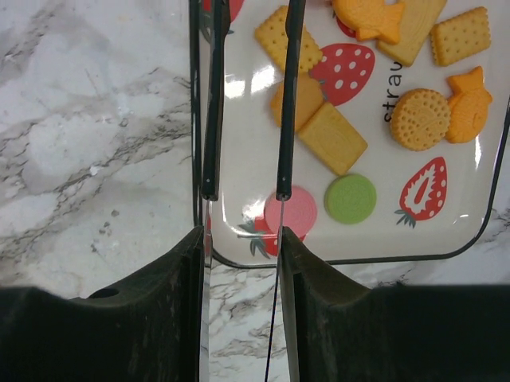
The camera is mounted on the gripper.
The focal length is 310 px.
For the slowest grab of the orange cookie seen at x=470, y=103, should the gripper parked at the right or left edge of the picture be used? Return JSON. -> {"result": "left"}
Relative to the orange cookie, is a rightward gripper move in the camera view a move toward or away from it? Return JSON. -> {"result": "toward"}
